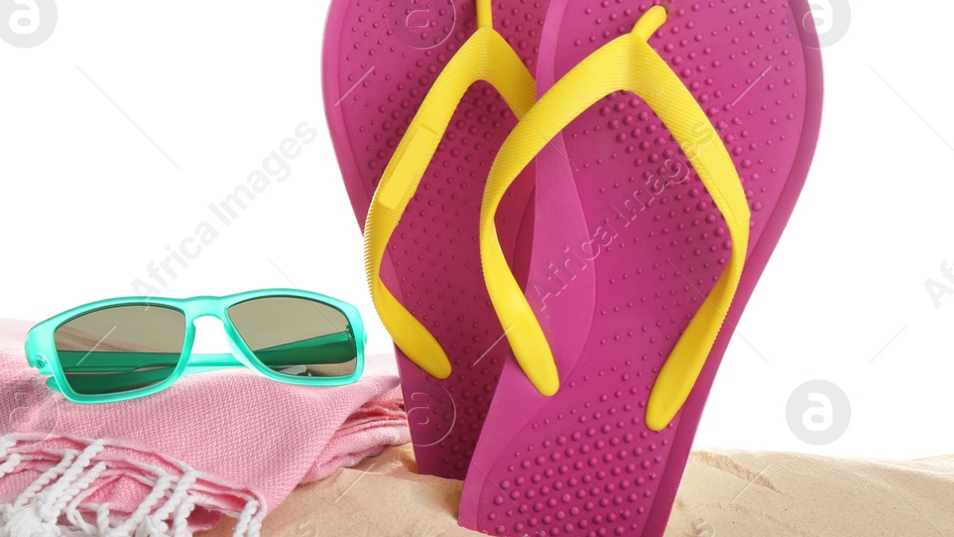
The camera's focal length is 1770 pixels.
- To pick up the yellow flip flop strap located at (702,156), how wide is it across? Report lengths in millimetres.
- 101 mm
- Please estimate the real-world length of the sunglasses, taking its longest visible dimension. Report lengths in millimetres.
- 143 mm
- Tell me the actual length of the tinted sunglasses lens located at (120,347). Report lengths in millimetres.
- 53 mm
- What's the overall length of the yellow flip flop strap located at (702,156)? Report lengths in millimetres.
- 158 mm
